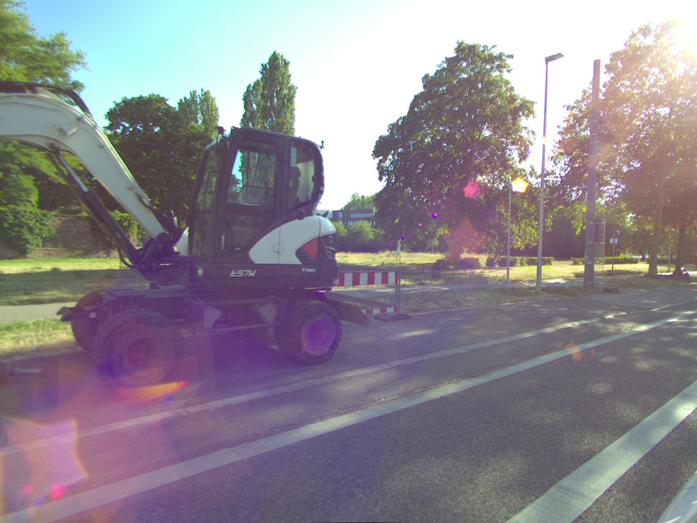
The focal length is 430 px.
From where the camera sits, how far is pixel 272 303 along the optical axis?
5.64m

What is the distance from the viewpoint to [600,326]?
9.45 metres

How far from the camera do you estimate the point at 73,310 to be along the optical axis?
15.6 ft

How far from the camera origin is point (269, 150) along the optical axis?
525 cm

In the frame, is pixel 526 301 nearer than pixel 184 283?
No

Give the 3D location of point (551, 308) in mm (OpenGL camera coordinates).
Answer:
(5499, -1232, -11521)

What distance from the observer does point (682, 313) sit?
11867mm

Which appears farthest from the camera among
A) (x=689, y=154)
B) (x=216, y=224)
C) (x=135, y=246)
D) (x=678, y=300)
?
(x=689, y=154)

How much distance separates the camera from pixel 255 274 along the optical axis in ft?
17.3

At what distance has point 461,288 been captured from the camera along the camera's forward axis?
1500 centimetres

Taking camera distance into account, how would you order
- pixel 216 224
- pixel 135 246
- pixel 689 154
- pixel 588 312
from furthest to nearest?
pixel 689 154 > pixel 588 312 > pixel 135 246 > pixel 216 224

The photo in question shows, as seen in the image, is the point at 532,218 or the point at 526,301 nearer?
the point at 526,301

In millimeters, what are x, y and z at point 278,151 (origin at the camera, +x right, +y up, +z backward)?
(-842, 1284, -5233)

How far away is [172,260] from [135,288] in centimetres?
54

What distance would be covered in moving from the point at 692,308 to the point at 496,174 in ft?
70.2

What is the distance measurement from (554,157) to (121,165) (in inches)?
1160

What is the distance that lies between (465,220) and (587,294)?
12569 millimetres

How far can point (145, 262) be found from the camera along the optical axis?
5396 mm

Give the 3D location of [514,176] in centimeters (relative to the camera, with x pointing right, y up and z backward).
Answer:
(1200, 590, -3076)

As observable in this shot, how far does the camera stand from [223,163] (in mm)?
4931

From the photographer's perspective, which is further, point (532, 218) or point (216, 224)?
point (532, 218)

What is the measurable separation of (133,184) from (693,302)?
1788 cm

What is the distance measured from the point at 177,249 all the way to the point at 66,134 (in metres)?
1.71
